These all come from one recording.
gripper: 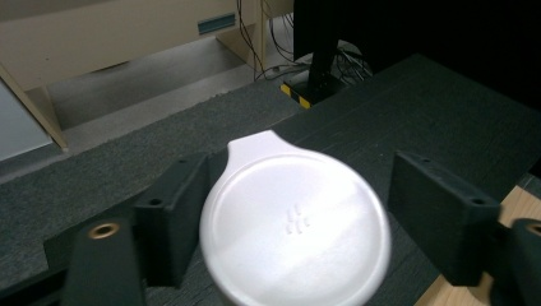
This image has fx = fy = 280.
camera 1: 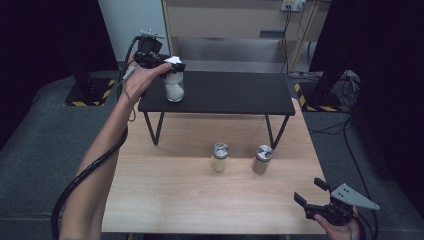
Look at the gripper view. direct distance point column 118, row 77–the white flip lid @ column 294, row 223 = 2.13m
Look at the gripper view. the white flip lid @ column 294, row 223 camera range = 0.08m
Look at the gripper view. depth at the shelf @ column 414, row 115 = 0.36m
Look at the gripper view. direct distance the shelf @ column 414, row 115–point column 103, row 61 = 1.39m
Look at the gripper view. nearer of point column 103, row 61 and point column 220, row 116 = Point column 103, row 61
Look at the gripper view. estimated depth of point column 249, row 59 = 1.94m
